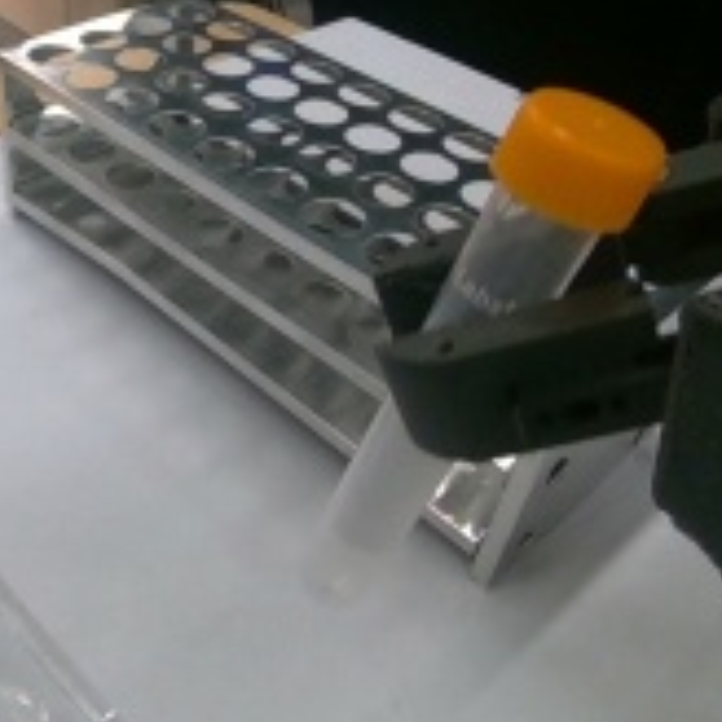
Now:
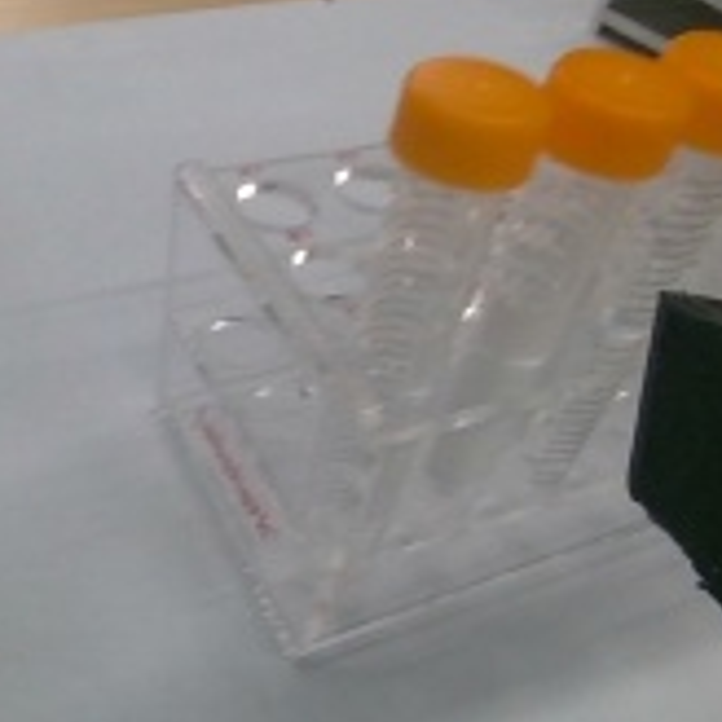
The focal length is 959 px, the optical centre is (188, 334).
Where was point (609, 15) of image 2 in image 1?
[17, 199]
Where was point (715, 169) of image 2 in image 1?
out of view
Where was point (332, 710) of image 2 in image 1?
out of view
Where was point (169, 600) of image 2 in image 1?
out of view
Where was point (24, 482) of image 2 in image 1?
out of view
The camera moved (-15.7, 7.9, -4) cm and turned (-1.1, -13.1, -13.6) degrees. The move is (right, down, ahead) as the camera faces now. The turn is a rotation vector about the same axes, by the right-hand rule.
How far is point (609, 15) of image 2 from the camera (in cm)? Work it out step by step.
In image 1: (17, 199)
Lens distortion: small
With the camera's turn undone = (17, 199) rotated by (1.1, 13.1, 13.6) degrees = (274, 171)
Parallax in x = 274 - 609 = -335 px
Pixels from centre = 274 - 188 = 86 px
Depth = (focal length * move right - pixels from centre * move ahead) / parallax = (959 * (-15.7) - 86 * (-4)) / (-335) = (-15056.3 - (-344)) / (-335) = -14712.3 / (-335) = 43.9 cm
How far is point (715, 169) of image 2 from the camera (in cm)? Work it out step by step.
In image 1: out of view, so can't triangulate
Depth ~ 14.8 cm
